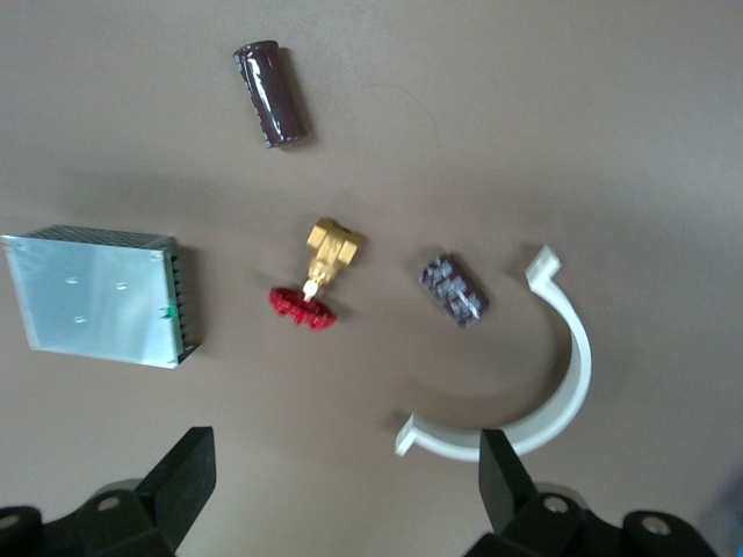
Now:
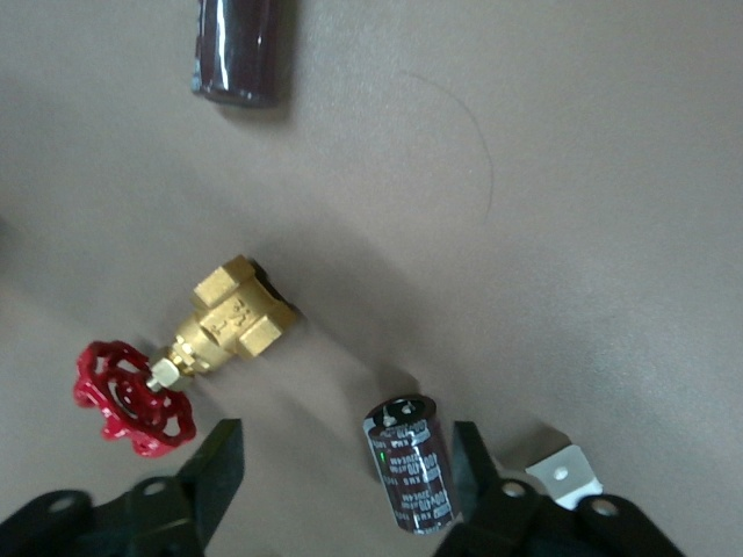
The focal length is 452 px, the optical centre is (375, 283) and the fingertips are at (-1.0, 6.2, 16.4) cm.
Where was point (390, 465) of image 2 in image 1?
[438, 293]
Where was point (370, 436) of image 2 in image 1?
[423, 283]
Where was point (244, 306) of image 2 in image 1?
[333, 240]
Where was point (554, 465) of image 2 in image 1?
[535, 261]
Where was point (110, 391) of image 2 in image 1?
[290, 305]
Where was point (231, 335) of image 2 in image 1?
[333, 257]
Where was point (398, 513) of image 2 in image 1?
[455, 320]
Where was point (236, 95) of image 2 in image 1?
[288, 140]
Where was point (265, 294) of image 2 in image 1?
[342, 232]
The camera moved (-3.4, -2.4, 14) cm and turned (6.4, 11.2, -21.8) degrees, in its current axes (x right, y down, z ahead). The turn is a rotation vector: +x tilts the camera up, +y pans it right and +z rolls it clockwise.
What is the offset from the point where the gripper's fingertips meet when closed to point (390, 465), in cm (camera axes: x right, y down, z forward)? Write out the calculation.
Match in image 1: (438, 293)
Lens distortion: small
Corrected for the turn = (438, 293) rotated by (-6.4, -11.2, 21.8) degrees = (334, 349)
Shift in y = 349 - 465 = -116 px
Pixels from centre = 349 - 283 = 66 px
Depth = (focal length * move down - pixels from centre * move ahead) / shift = (452 * (-2.4) - 66 * 14) / (-116) = (-1084.8 - 924) / (-116) = -2008.8 / (-116) = 17.3 cm
Right of the camera = (x - centre x) * depth / focal length = (390 - 375) * 17.3 / 452 = 0.6 cm
Down from the camera = (y - centre y) * depth / focal length = (465 - 283) * 17.3 / 452 = 7.0 cm
Offset = (right, down, depth) - fingertips = (0.6, 7.0, 17.3) - (-1.0, 6.2, 16.4) = (1.6, 0.8, 0.9) cm
If I closed now, would that point be between the fingertips? maybe
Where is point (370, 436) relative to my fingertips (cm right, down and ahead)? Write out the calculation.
Match in image 1: (423, 283)
Lens distortion: small
Corrected for the turn = (423, 283) rotated by (-6.4, -11.2, 21.8) degrees = (323, 334)
Shift in y = 334 - 436 = -102 px
Pixels from centre = 334 - 283 = 51 px
Depth = (focal length * move down - pixels from centre * move ahead) / shift = (452 * (-2.4) - 51 * 14) / (-102) = (-1084.8 - 714) / (-102) = -1798.8 / (-102) = 17.6 cm
Right of the camera = (x - centre x) * depth / focal length = (370 - 375) * 17.6 / 452 = -0.2 cm
Down from the camera = (y - centre y) * depth / focal length = (436 - 283) * 17.6 / 452 = 6.0 cm
Offset = (right, down, depth) - fingertips = (-0.2, 6.0, 17.6) - (-1.0, 6.2, 16.4) = (0.8, -0.2, 1.2) cm
If I closed now, would that point be between the fingertips? maybe
